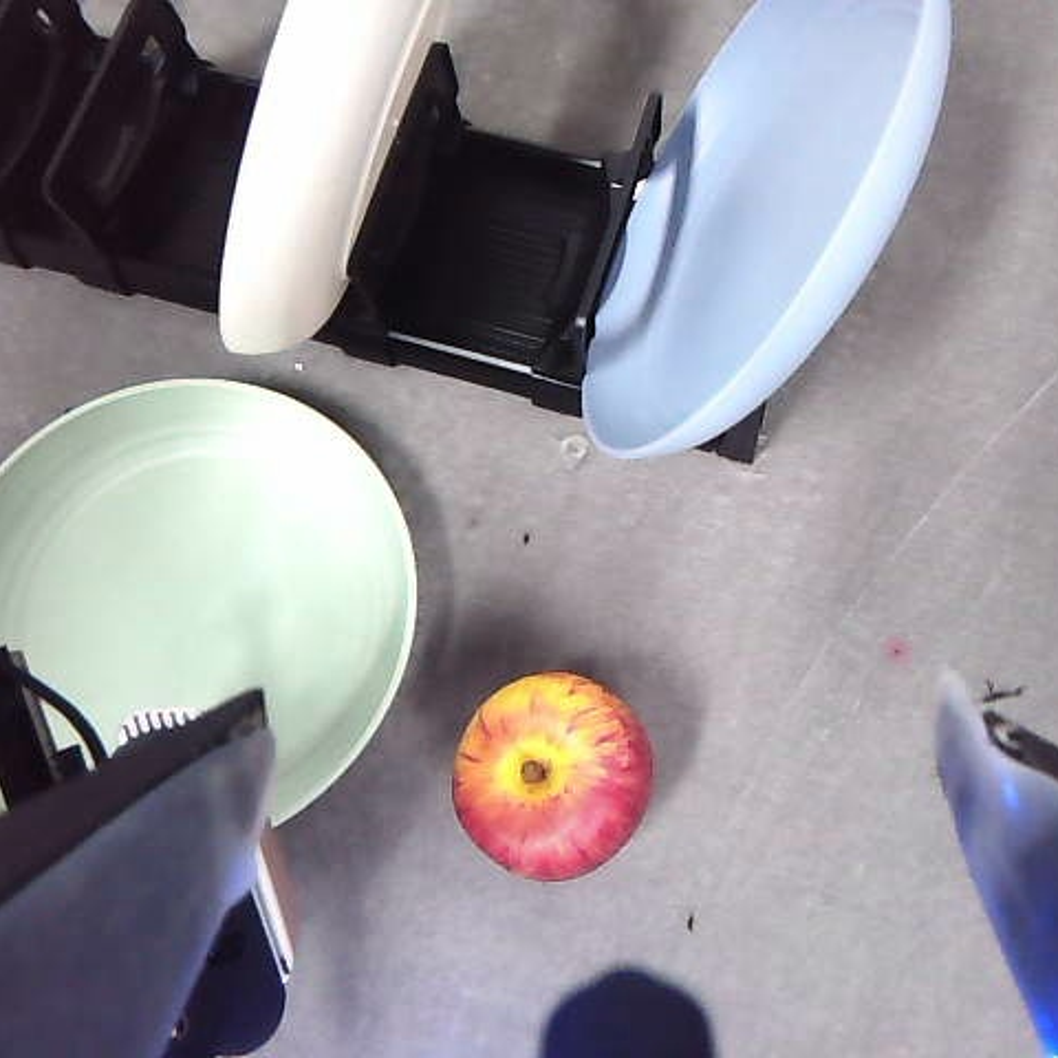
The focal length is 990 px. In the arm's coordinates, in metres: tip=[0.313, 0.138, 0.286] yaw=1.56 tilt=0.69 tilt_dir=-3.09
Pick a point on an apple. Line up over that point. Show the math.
Apple: at (554, 772)
Spot straight below the gripper: (637, 796)
Offset right in the picture ≈ -0.028 m
Offset up in the picture ≈ 0.008 m
Picture right, in the arm's axes = (cos(yaw), sin(yaw)) = (cos(1.56), sin(1.56)) = (0.011, 1.000)
Picture up, in the arm's axes = (-sin(yaw), cos(yaw)) = (-1.000, 0.011)
Move = offset right × picture right + offset up × picture up = -0.028 × (0.011, 1.000) + 0.008 × (-1.000, 0.011) = (-0.008, -0.028) m
Goal = tip + move = (0.313, 0.138) + (-0.008, -0.028) = (0.305, 0.110) m
Distance to move = √((-0.008)² + (-0.028)²) = 0.029 m
Lined up before moving (within 0.02 m)? 0.029 ≥ 0.02, so no
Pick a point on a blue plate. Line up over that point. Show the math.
Blue plate: at (772, 210)
Spot straight below the gripper: (637, 796)
Offset right in the picture ≈ 0.050 m
Offset up in the picture ≈ 0.209 m
Picture right, in the arm's axes = (cos(yaw), sin(yaw)) = (cos(1.56), sin(1.56)) = (0.011, 1.000)
Picture up, in the arm's axes = (-sin(yaw), cos(yaw)) = (-1.000, 0.011)
Move = offset right × picture right + offset up × picture up = 0.050 × (0.011, 1.000) + 0.209 × (-1.000, 0.011) = (-0.208, 0.052) m
Goal = tip + move = (0.313, 0.138) + (-0.208, 0.052) = (0.105, 0.190) m
Distance to move = √((-0.208)² + 0.052²) = 0.214 m
Lined up before moving (within 0.02 m)? 0.214 ≥ 0.02, so no
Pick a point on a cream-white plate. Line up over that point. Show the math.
Cream-white plate: at (320, 166)
Spot straight below the gripper: (637, 796)
Offset right in the picture ≈ -0.090 m
Offset up in the picture ≈ 0.170 m
Picture right, in the arm's axes = (cos(yaw), sin(yaw)) = (cos(1.56), sin(1.56)) = (0.011, 1.000)
Picture up, in the arm's axes = (-sin(yaw), cos(yaw)) = (-1.000, 0.011)
Move = offset right × picture right + offset up × picture up = -0.090 × (0.011, 1.000) + 0.170 × (-1.000, 0.011) = (-0.171, -0.088) m
Goal = tip + move = (0.313, 0.138) + (-0.171, -0.088) = (0.142, 0.050) m
Distance to move = √((-0.171)² + (-0.088)²) = 0.192 m
Lined up before moving (within 0.02 m)? 0.192 ≥ 0.02, so no
